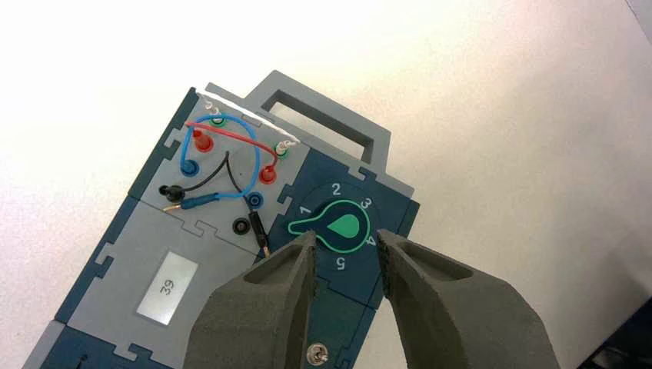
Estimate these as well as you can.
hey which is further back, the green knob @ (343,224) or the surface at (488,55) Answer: The surface at (488,55).
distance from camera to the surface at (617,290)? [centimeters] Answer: About 43.7 centimeters.
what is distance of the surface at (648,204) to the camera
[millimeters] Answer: About 465 millimeters.
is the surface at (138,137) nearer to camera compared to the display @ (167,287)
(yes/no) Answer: No.
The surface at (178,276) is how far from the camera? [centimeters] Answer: About 26.1 centimeters.
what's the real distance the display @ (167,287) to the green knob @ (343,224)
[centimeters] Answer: About 14.6 centimeters.
